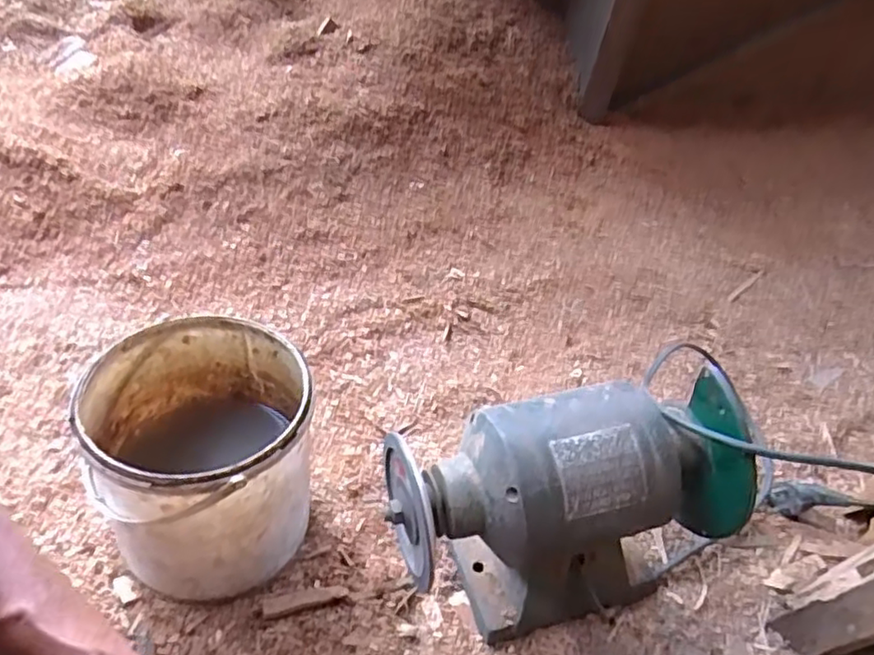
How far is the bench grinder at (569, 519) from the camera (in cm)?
55.4
